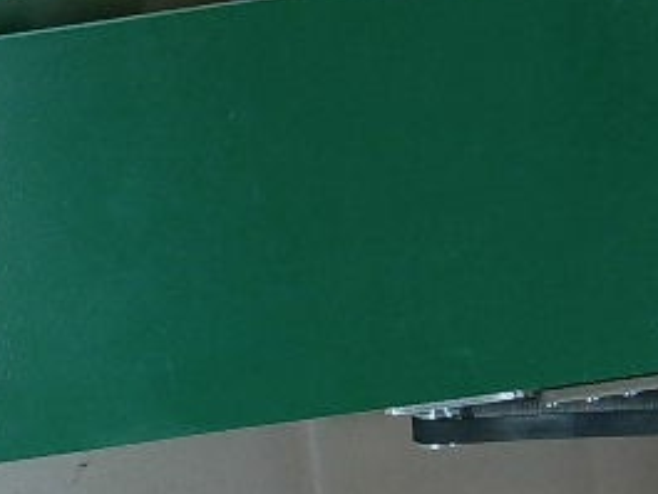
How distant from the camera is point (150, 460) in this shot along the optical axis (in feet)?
1.582

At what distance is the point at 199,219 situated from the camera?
0.397 meters

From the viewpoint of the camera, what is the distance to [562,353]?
0.416m

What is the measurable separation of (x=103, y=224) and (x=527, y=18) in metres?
0.160

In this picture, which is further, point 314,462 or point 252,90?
point 314,462

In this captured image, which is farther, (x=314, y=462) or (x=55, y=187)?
(x=314, y=462)

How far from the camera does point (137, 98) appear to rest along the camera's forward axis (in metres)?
0.389

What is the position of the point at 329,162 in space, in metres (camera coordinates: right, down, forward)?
(0.000, -0.029, 0.399)

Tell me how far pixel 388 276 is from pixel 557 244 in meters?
0.060

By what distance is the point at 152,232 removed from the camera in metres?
0.396

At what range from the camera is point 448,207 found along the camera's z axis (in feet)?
1.329

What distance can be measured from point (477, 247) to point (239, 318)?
0.087 metres

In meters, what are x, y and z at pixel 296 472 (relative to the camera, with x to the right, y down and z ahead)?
(-0.014, 0.097, 0.490)

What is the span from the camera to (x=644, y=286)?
16.37 inches

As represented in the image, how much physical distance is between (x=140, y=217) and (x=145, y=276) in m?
0.021

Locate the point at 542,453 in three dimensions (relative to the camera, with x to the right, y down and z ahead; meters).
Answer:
(0.091, 0.089, 0.499)

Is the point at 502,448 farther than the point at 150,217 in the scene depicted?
Yes

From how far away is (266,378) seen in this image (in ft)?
1.335

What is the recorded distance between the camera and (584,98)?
0.405 metres

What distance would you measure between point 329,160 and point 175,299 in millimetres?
72
